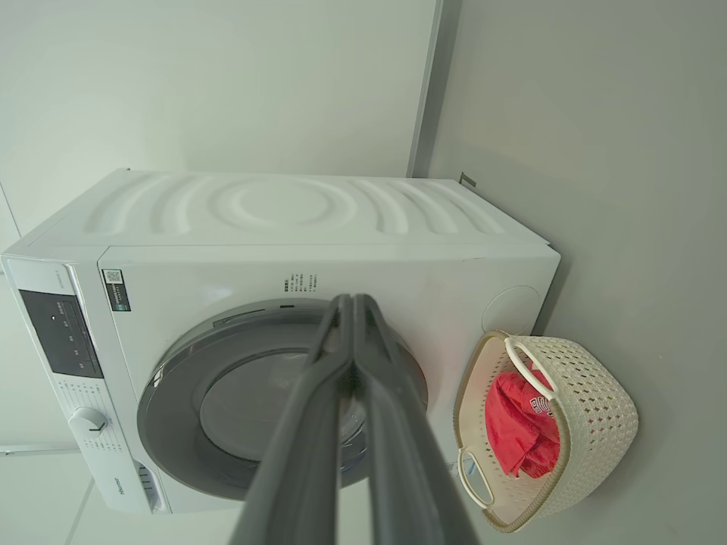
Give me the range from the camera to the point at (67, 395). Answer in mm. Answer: 527 mm
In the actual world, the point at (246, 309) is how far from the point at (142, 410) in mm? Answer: 208 mm
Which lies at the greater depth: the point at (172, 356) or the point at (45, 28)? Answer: the point at (45, 28)
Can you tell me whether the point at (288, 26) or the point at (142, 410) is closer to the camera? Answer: the point at (142, 410)
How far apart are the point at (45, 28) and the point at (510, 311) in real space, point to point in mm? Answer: 1092 mm
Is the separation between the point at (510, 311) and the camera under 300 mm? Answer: no
